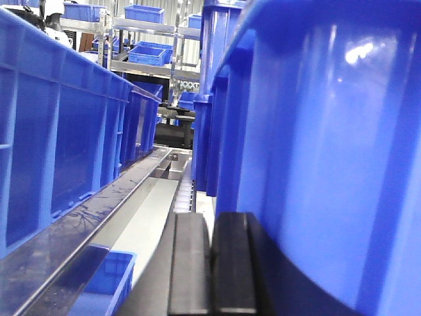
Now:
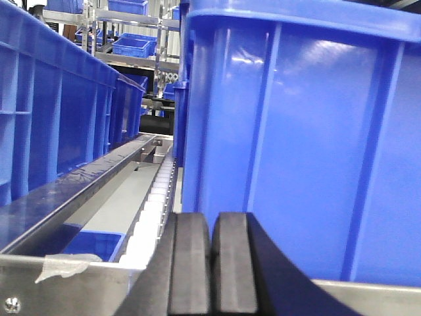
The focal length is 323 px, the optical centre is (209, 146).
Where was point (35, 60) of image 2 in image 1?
[21, 75]
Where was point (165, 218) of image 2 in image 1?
hidden
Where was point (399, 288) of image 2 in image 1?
out of view
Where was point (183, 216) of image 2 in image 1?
on the gripper
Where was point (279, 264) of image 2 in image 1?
on the gripper
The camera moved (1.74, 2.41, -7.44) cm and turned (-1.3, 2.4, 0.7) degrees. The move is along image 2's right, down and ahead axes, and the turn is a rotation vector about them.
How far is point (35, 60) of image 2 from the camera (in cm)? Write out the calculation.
In image 1: (21, 75)
Lens distortion: small
Corrected for the turn = (21, 75) rotated by (1.3, -2.4, -0.7) degrees = (0, 68)
Parallax in x = 0 − 35 = -35 px
Pixels from centre = 0 − 209 = -209 px
Depth = (focal length × move right − pixels from centre × move ahead) / parallax = (323 × 1.74 − (-209) × (-7.44)) / (-35) = (562.02 − 1554.96) / (-35) = -992.94 / (-35) = 28.4 cm
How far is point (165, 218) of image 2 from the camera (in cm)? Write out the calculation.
In image 1: hidden, so can't triangulate
Depth ≈ 32.1 cm
